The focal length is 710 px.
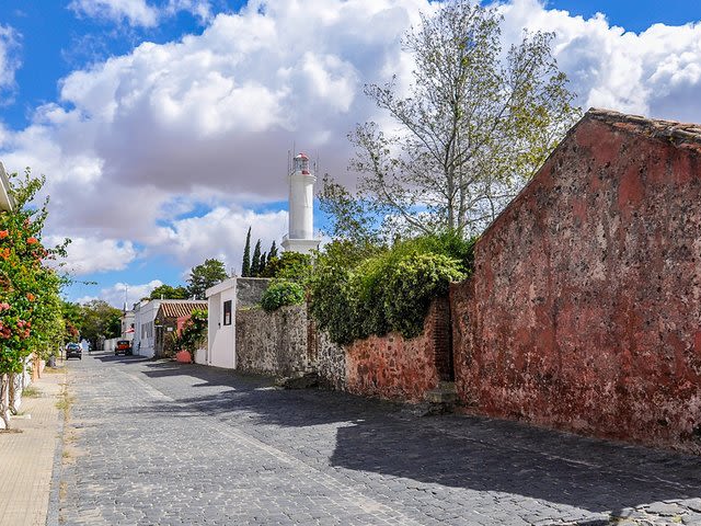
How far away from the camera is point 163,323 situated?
4859cm

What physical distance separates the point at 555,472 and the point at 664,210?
354 centimetres

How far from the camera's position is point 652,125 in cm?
924

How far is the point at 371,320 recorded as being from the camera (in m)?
16.0

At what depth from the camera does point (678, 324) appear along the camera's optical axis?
8468 mm

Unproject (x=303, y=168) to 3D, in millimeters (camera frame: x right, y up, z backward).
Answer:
(-3009, 6119, -45740)

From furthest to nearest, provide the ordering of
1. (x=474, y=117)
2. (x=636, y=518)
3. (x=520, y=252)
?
(x=474, y=117) > (x=520, y=252) > (x=636, y=518)

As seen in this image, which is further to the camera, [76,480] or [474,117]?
[474,117]

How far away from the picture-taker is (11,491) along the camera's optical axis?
7209 mm

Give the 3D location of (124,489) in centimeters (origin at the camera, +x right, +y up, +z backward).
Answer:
(-235, -235, -734)

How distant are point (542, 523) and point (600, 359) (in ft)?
14.9

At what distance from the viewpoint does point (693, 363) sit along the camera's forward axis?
27.1ft

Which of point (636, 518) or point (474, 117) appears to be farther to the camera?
point (474, 117)

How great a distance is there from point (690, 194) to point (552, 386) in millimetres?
3618

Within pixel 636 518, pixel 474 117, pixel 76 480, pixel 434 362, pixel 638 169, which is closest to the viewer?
pixel 636 518

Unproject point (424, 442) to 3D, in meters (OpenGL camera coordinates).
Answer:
(1.04, -2.52, -9.97)

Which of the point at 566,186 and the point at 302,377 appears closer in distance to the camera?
the point at 566,186

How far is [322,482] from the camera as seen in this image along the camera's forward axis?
751cm

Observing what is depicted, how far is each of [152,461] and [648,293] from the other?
6582 millimetres

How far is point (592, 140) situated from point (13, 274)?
343 inches

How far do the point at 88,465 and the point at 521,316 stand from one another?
6.82 meters

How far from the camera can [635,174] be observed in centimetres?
931

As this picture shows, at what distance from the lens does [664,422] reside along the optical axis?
8.61m
